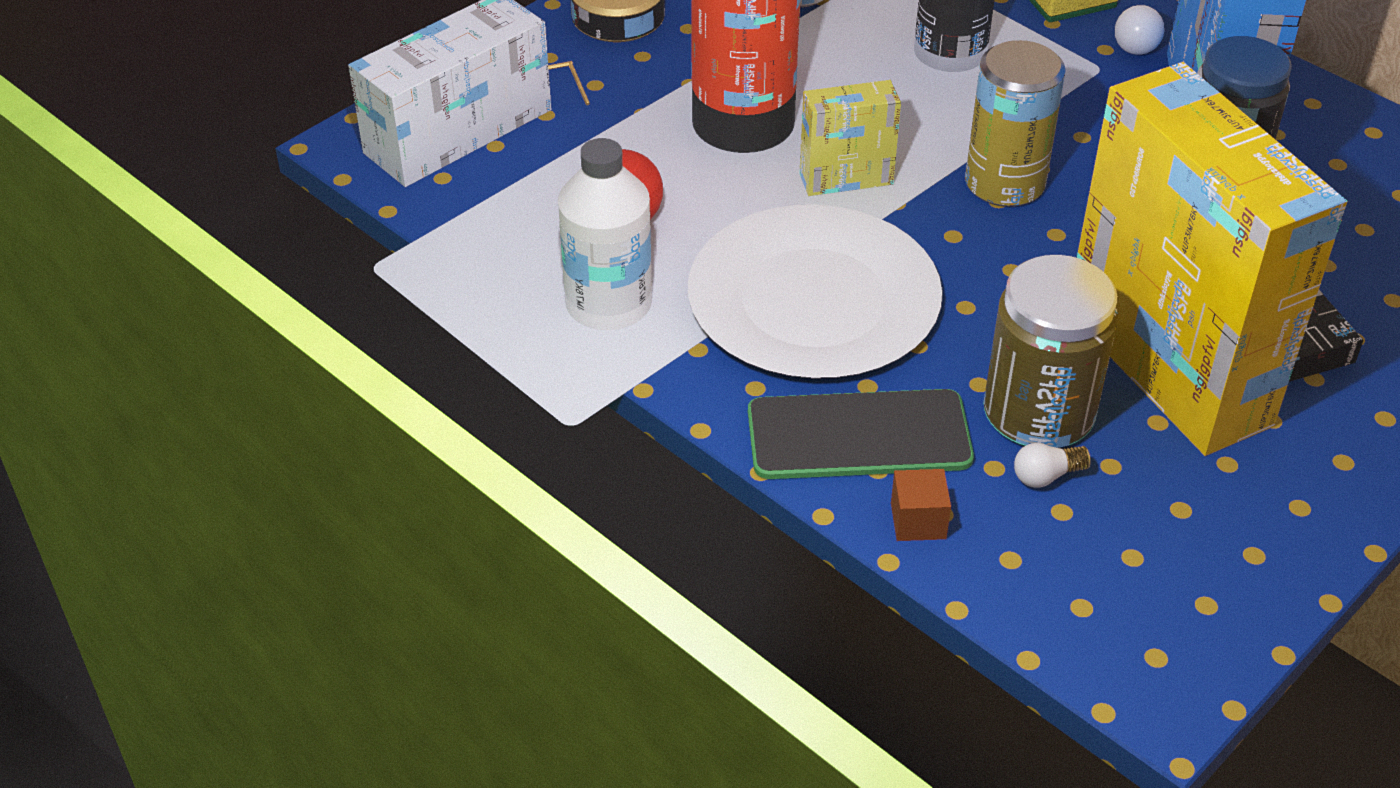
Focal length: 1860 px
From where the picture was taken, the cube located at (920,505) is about 1.24 meters away.
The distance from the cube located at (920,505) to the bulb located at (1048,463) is 0.10 meters.
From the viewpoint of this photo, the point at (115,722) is 1.78 meters away.
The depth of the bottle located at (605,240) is 1.34 meters.
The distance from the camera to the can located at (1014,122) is 1.44 meters.
